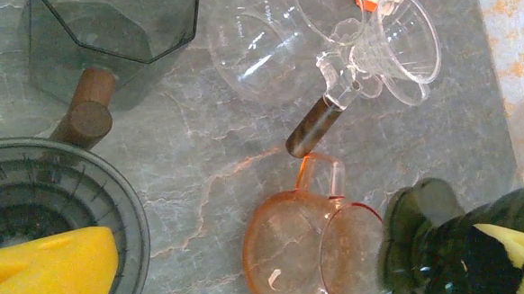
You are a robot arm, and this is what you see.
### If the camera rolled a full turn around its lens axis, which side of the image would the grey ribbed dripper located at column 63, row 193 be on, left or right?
left

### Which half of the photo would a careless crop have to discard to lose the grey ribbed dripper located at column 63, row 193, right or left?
left

